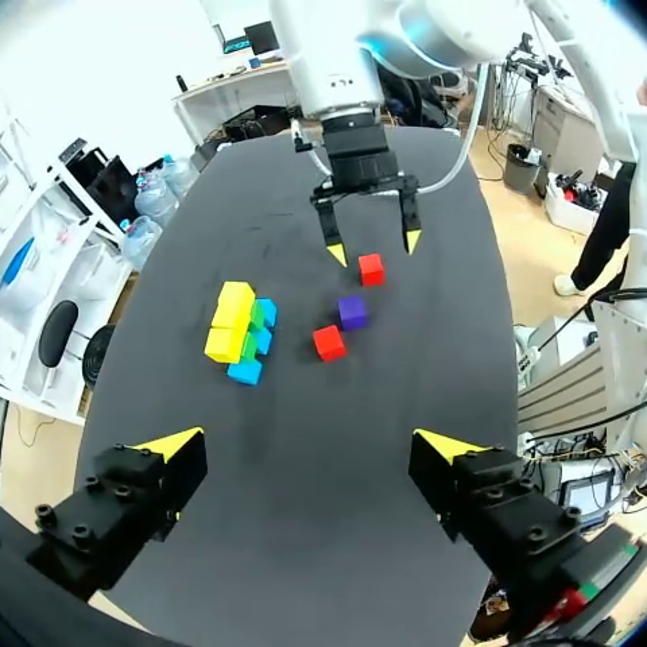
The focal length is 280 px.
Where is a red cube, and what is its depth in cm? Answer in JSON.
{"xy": [328, 337], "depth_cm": 33.8}
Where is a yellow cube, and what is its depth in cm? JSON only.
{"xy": [223, 347], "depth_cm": 29.6}
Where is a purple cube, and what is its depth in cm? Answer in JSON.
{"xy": [352, 306], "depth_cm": 34.9}
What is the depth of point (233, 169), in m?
0.633
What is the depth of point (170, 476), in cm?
7.7
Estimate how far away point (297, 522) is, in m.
0.276
